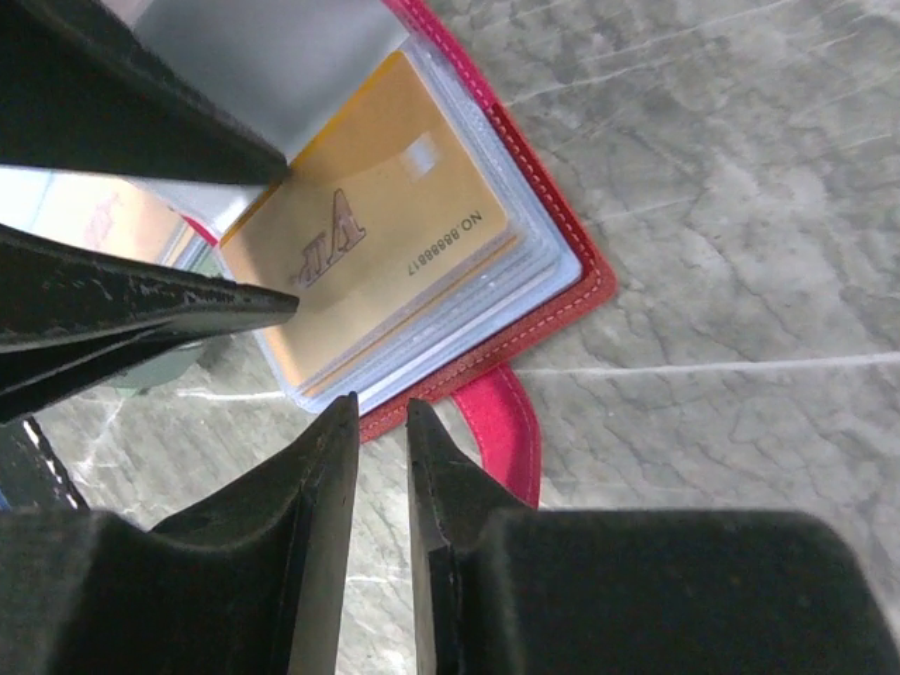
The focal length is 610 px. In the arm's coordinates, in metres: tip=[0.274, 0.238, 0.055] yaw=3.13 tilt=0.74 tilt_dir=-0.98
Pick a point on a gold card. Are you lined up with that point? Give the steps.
Gold card: at (360, 238)
Where the gripper would land if lowered straight down: (432, 373)
Gap right in the picture ≈ -0.018 m
Gap up in the picture ≈ 0.039 m
Picture right, in the arm's axes = (cos(yaw), sin(yaw)) = (cos(3.13), sin(3.13)) = (-1.000, 0.012)
Picture up, in the arm's axes = (-sin(yaw), cos(yaw)) = (-0.012, -1.000)
Move = gap right × picture right + gap up × picture up = -0.018 × (-1.000, 0.012) + 0.039 × (-0.012, -1.000) = (0.018, -0.039) m
Goal = tip + move = (0.274, 0.238) + (0.018, -0.039) = (0.292, 0.199) m
Distance to move = √(0.018² + (-0.039)²) = 0.043 m
Lined up (within 0.02 m)? 0.043 ≥ 0.02, so no
